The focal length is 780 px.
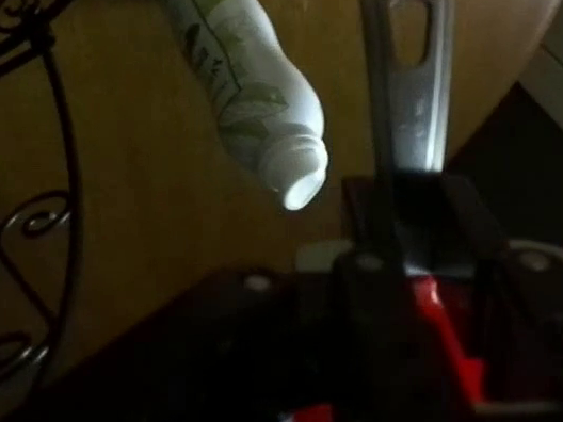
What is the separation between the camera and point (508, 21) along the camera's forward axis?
0.633 meters

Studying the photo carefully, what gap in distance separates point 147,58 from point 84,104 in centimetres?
5.6

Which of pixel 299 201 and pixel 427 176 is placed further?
pixel 299 201

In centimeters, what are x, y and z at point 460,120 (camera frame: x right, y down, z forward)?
(16.1, -8.2, 71.0)

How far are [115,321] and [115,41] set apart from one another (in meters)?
0.325

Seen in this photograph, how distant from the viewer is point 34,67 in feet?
1.638

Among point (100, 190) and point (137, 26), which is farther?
point (100, 190)

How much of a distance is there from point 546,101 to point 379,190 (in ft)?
3.249

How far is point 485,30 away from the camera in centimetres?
63.0

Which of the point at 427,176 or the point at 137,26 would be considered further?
the point at 137,26

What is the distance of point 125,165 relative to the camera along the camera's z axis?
0.597 metres

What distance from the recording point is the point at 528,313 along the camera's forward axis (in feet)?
0.373

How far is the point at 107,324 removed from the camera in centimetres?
74.3

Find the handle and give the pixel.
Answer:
(36,218)

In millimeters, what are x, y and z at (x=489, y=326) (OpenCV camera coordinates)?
(34, 19, 132)

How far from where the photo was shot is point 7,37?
0.354m

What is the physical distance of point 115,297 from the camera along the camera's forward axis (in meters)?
0.717

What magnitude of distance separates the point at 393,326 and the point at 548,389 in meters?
0.021
